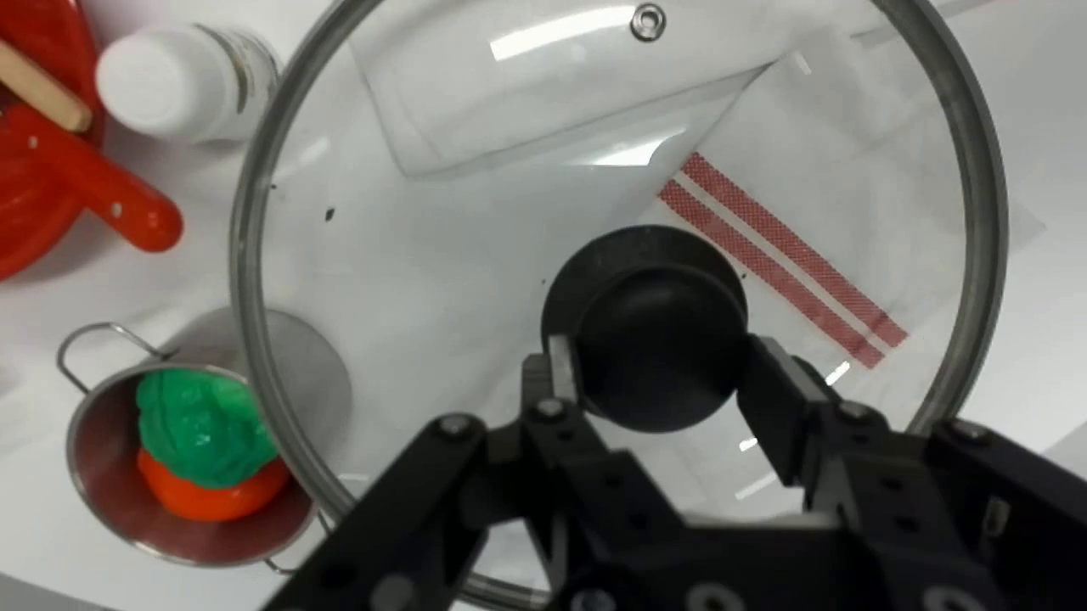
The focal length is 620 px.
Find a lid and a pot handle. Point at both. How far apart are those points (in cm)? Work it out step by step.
Lid: pixel (492, 130), depth ≈ 26.2 cm
Pot handle: pixel (115, 327), depth ≈ 29.0 cm
Difference in the image plane ≈ 19.7 cm
Depth difference = 29.0 − 26.2 = 2.8 cm
Distance = √(difference in the image plane² + depth difference²) = √(19.7² + 2.8²) = 19.9 cm
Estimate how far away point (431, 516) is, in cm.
9.5
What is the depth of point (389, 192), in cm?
27.1
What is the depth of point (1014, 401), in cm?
32.5
